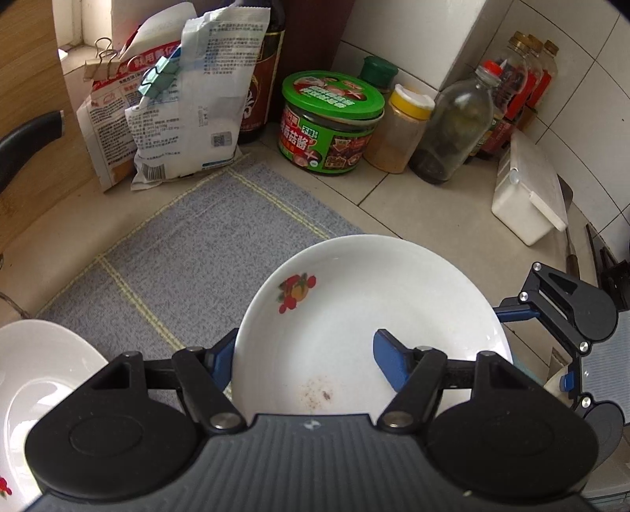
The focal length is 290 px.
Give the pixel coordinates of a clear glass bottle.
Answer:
(457, 130)

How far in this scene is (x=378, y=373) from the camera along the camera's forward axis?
156 millimetres

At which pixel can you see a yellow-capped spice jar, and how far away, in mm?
[402,130], 287 mm

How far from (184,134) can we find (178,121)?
1.4 cm

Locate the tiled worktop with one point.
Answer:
(397, 197)

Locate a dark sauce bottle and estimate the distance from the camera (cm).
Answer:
(264, 78), 23.5 cm

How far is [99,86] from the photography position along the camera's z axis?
6.60 inches

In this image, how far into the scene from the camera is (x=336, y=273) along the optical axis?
0.17 m

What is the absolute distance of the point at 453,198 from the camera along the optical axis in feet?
1.13

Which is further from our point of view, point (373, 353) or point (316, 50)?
point (316, 50)

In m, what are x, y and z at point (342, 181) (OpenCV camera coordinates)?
(0.032, -0.086, 0.301)

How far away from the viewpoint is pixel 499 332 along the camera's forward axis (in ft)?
0.52

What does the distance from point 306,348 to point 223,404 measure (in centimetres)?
9.0

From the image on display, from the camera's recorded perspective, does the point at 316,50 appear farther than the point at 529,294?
Yes

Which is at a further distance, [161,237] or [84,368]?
[161,237]

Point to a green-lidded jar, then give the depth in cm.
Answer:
(331, 122), 24.0 cm

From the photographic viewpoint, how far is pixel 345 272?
6.72 inches

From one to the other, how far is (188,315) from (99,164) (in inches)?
6.23

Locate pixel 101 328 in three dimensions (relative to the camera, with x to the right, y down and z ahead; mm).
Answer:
(-149, 46, 165)

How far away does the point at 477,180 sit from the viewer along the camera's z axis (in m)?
0.39

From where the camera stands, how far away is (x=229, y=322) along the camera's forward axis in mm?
195

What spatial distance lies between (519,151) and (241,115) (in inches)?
15.88

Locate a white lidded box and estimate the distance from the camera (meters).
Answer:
(528, 193), 0.292 meters
